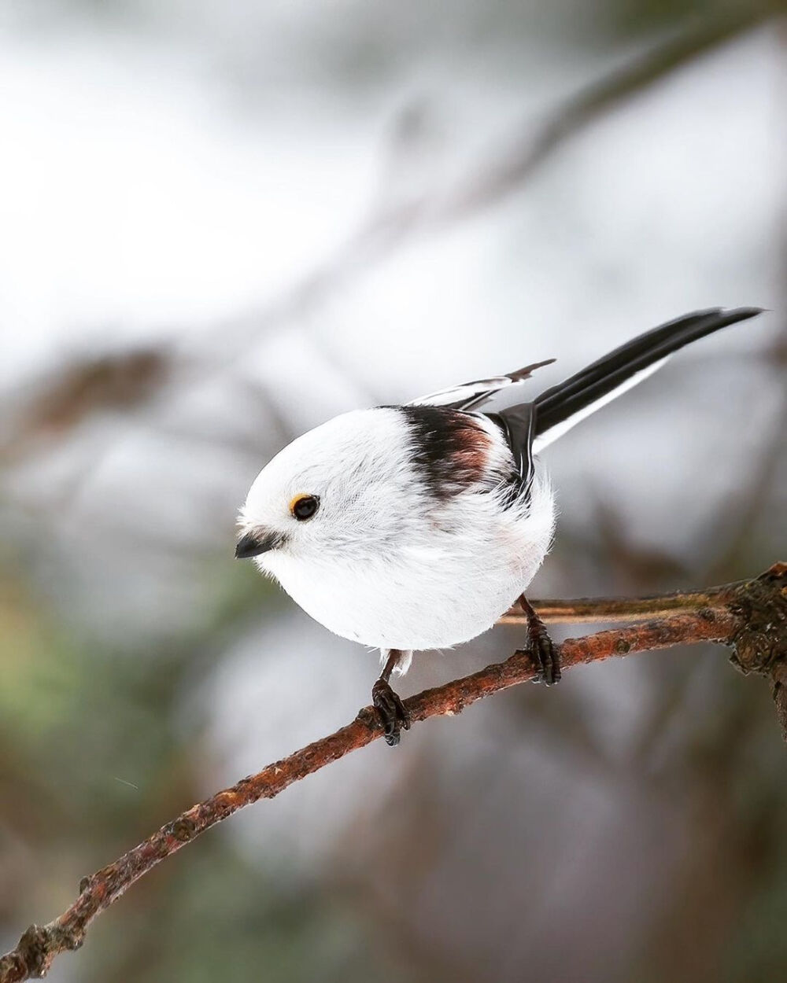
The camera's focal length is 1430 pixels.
For my lab report, what is the width of the small twig at (622, 608)? (Unit: metres)
0.005 meters

How far does the white fluffy bird at (432, 508) sit from the small twig at (622, 608)? (Unit: metres)
0.044 meters

What's the actual width across the white fluffy bird? (Unit: metres)
0.061 meters

